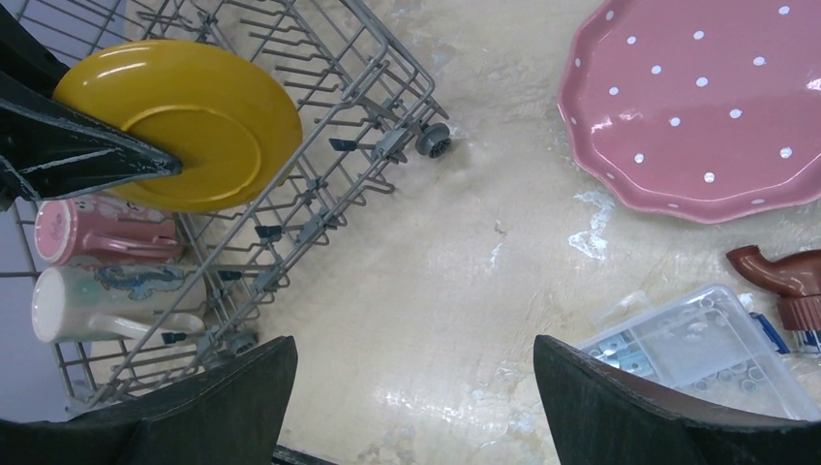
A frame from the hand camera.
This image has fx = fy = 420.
<question>What is the position of the cream mug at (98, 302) relative to the gripper's fingertip point, as x, y, z in metres with camera axes x right, y down, z forward?</question>
<answer>(-0.314, 0.028, 0.264)</answer>
